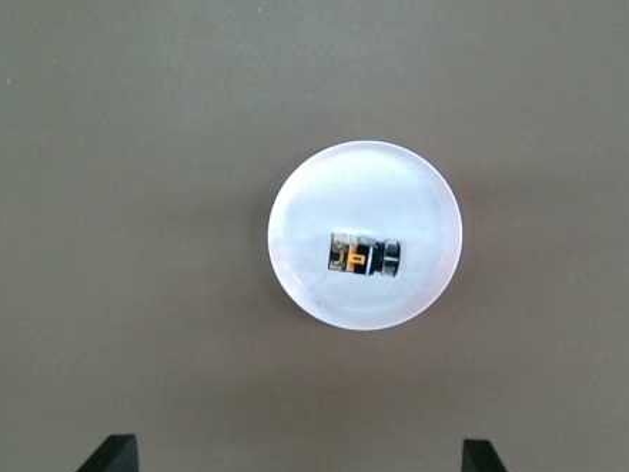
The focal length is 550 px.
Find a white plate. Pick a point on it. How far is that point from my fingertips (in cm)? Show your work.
Where the fingertips would meet: at (305, 452), depth ~ 16.4 cm
White plate: at (368, 188), depth ~ 52.6 cm
Ahead = object depth - fingertip depth = 52.6 - 16.4 = 36.2 cm
Right of the fingertips ~ 3.7 cm
Down from the fingertips ~ -12.0 cm
Straight-line distance = sqrt(ahead**2 + right**2 + down**2) = sqrt(36.2**2 + 3.7**2 + (-12.0)**2) = 38.3 cm
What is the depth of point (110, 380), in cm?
57.7
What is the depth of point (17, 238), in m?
0.542
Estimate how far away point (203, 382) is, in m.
0.578
